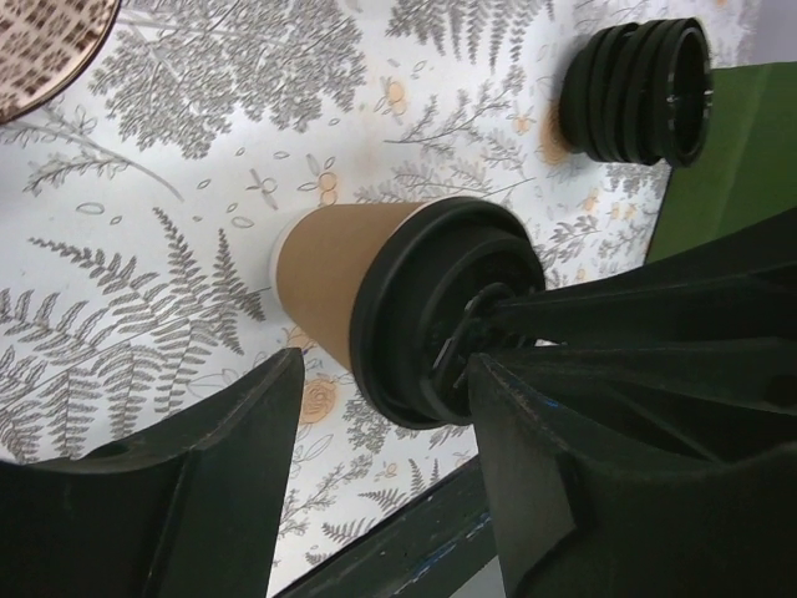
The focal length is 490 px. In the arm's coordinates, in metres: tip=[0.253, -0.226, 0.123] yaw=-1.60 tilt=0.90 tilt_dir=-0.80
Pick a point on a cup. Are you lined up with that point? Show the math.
Cup: pixel (380, 280)
Spot straight below the gripper: (359, 351)
Gap right in the image ≈ 0.007 m
Gap up in the image ≈ 0.022 m
Image right, in the arm's axes = (cos(yaw), sin(yaw)) = (cos(-1.60), sin(-1.60)) = (-0.029, -1.000)
Image up, in the arm's axes = (-sin(yaw), cos(yaw)) = (1.000, -0.029)
Move = gap right * image right + gap up * image up = 0.007 * (-0.029, -1.000) + 0.022 * (1.000, -0.029) = (0.022, -0.008) m
Goal = tip + move = (0.253, -0.226) + (0.022, -0.008) = (0.275, -0.234) m
Length of the move = sqrt(0.022^2 + (-0.008)^2) = 0.023 m
Lined up (within 0.02 m)? 0.023 >= 0.02, so no
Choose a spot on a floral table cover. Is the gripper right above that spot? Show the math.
Floral table cover: pixel (222, 117)
Spot straight below the gripper: (359, 351)
Gap right in the image ≈ 0.000 m
Gap up in the image ≈ 0.077 m
Image right, in the arm's axes = (cos(yaw), sin(yaw)) = (cos(-1.60), sin(-1.60)) = (-0.029, -1.000)
Image up, in the arm's axes = (-sin(yaw), cos(yaw)) = (1.000, -0.029)
Move = gap right * image right + gap up * image up = 0.000 * (-0.029, -1.000) + 0.077 * (1.000, -0.029) = (0.077, -0.002) m
Goal = tip + move = (0.253, -0.226) + (0.077, -0.002) = (0.330, -0.228) m
Length of the move = sqrt(0.077^2 + (-0.002)^2) = 0.077 m
Lined up (within 0.02 m)? 0.077 >= 0.02, so no
